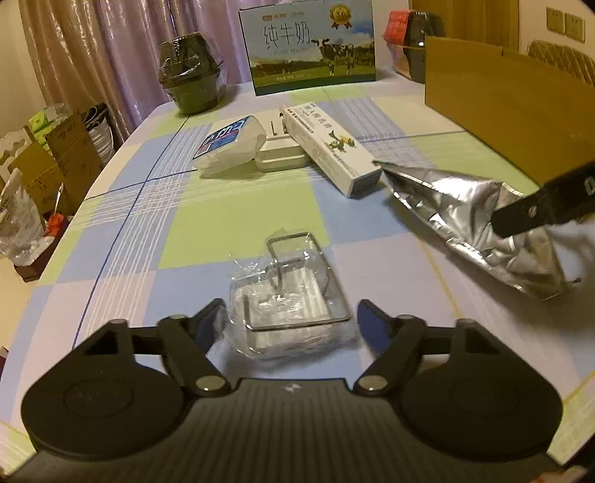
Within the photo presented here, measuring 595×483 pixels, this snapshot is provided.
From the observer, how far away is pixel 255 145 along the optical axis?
291 mm

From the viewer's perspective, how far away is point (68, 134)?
2.703 ft

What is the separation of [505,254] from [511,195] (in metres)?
0.042

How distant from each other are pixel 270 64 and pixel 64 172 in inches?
35.26

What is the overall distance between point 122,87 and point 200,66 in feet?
3.847

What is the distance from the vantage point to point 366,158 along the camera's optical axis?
0.811 ft

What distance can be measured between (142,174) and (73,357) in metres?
0.363

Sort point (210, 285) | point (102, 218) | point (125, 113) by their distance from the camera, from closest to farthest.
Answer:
point (210, 285), point (102, 218), point (125, 113)

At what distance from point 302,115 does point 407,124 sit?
0.178 meters

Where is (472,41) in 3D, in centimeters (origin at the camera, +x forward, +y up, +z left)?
(58.2, 63.2, -58.0)

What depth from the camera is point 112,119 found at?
4.038 feet

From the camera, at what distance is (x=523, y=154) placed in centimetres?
23.6

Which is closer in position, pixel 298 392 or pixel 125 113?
pixel 298 392

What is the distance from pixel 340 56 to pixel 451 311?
21.38 inches

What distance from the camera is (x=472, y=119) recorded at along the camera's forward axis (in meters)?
0.307

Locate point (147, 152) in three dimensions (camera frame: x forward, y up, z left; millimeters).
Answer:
(413, 144, 248)

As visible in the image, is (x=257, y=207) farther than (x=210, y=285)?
Yes

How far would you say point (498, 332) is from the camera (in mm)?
134

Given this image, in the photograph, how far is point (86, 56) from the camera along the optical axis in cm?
96.6

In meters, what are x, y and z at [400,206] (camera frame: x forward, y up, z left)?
(0.233, 0.027, -0.096)

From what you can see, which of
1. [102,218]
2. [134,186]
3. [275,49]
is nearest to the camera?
[102,218]

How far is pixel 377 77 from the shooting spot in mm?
560

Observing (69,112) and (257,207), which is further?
(69,112)
